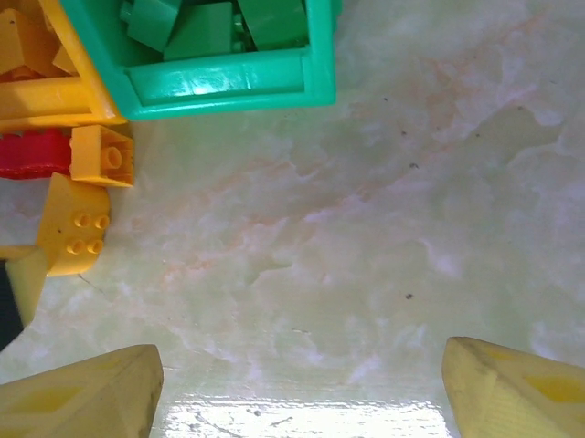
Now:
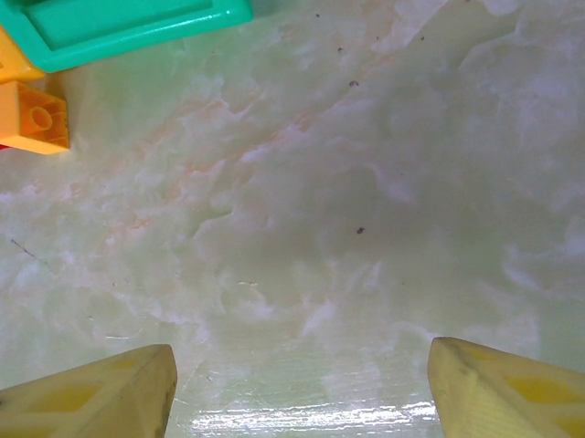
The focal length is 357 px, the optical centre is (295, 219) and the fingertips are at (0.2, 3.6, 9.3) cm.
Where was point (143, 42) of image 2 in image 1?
[231, 108]
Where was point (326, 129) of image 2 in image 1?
[386, 202]
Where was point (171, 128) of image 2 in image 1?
[238, 180]
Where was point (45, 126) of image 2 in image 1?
[116, 165]
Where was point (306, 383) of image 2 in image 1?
[349, 425]
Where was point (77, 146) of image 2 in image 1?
[142, 184]
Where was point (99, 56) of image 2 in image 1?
[185, 114]
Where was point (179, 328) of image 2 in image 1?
[232, 366]
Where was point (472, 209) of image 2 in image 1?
[508, 289]
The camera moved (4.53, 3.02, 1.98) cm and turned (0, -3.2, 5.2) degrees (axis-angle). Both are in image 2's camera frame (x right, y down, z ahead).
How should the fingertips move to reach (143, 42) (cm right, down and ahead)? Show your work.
Match in image 1: (231, 108)
Lens distortion: small
With the camera's turn undone = (231, 108) rotated by (0, 3.2, -5.2) degrees = (242, 114)
Disparity in x = 242 - 143 = 99 px
Pixels from centre = 242 - 295 = -53 px
Depth = (focal length * move right - pixels from centre * move ahead) / disparity = (357 * 4.53 - (-53) * 1.98) / 99 = (1617.21 - (-104.94)) / 99 = 1722.15 / 99 = 17.4 cm
Right of the camera: about -7.5 cm
Down from the camera: about -8.8 cm
From the fingertips = (right, down, depth) - fingertips = (-7.5, -8.8, 17.4) - (0.2, 3.6, 9.3) = (-7.7, -12.4, 8.1) cm
Between the fingers? no
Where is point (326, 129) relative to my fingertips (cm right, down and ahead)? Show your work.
Match in image 1: (386, 202)
Lens distortion: small
With the camera's turn undone = (386, 202) rotated by (0, 3.2, -5.2) degrees = (406, 193)
Disparity in x = 406 - 326 = 80 px
Pixels from centre = 406 - 295 = 111 px
Depth = (focal length * move right - pixels from centre * move ahead) / disparity = (357 * 4.53 - 111 * 1.98) / 80 = (1617.21 - 219.78) / 80 = 1397.43 / 80 = 17.5 cm
Right of the camera = (x - centre x) * depth / focal length = (326 - 295) * 17.5 / 357 = 1.5 cm
Down from the camera = (y - centre y) * depth / focal length = (129 - 219) * 17.5 / 357 = -4.4 cm
From the fingertips = (right, down, depth) - fingertips = (1.5, -4.4, 17.5) - (0.2, 3.6, 9.3) = (1.3, -8.0, 8.2) cm
Between the fingers? no
